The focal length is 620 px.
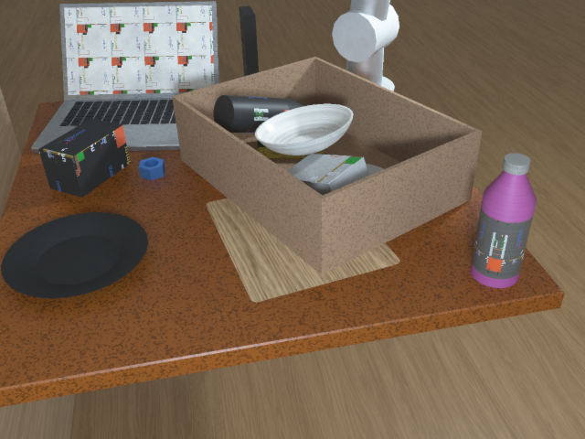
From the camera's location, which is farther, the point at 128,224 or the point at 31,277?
the point at 128,224

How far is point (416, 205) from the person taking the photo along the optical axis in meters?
0.883

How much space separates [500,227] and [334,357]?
38.54 inches

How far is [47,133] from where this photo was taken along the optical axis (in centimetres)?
116.6

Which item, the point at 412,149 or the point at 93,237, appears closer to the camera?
the point at 93,237

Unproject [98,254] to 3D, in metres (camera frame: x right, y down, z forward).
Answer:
(-0.270, 0.049, 0.869)

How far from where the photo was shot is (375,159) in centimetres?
107.3

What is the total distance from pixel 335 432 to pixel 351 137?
720 mm

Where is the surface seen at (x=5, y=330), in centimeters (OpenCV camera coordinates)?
(-34.6, 13.4, 75.6)

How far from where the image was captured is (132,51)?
4.224ft

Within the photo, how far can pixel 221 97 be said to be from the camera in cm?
100.4

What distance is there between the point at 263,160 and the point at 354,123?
1.118 ft

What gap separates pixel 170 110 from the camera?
1239mm

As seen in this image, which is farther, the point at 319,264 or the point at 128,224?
the point at 128,224

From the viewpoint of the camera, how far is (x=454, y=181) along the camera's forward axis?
91.4 centimetres

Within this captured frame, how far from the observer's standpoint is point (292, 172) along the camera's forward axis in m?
0.891

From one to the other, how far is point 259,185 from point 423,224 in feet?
0.826
